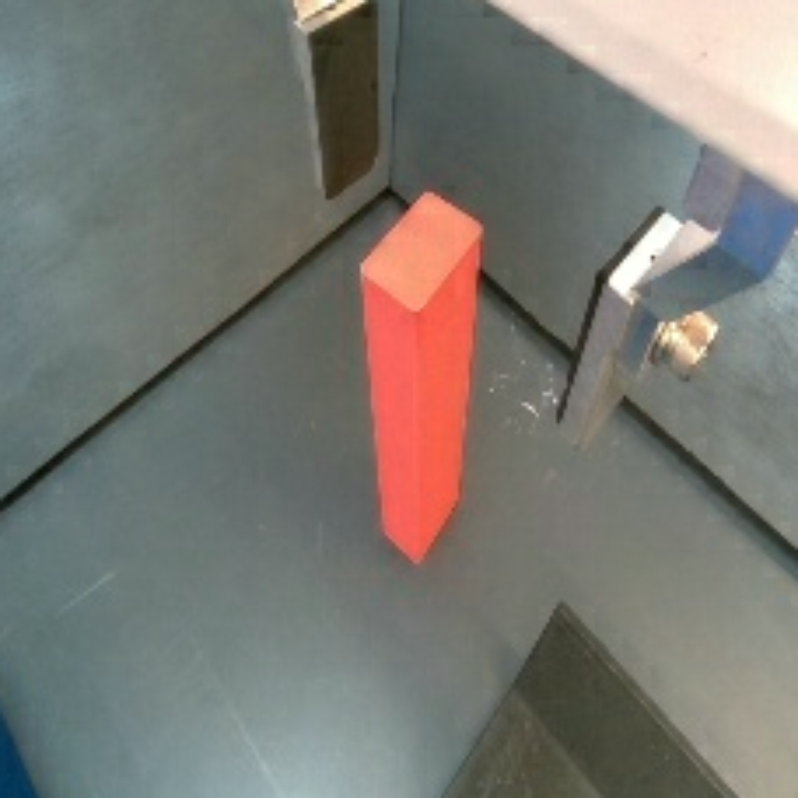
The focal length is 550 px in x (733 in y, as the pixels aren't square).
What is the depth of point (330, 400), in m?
0.346
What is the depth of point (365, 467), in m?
0.324
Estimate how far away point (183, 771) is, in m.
0.251
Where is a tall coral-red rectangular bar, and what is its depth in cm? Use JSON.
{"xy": [418, 372], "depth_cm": 19.7}
